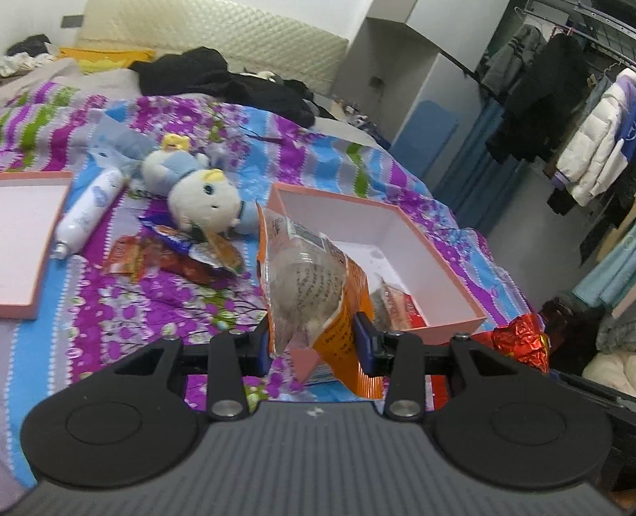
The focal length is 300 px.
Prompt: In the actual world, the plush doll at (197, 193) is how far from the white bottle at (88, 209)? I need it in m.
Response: Around 0.199 meters.

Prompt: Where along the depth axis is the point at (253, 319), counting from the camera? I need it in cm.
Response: Approximately 43.8 centimeters.

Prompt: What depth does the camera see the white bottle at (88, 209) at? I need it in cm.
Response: Close to 38.9 centimeters.

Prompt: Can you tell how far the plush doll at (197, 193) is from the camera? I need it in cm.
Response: The camera is 47.4 centimeters from the plush doll at (197, 193).

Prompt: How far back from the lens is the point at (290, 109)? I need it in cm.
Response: Its depth is about 93.8 centimeters.

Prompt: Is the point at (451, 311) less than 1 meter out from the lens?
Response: yes

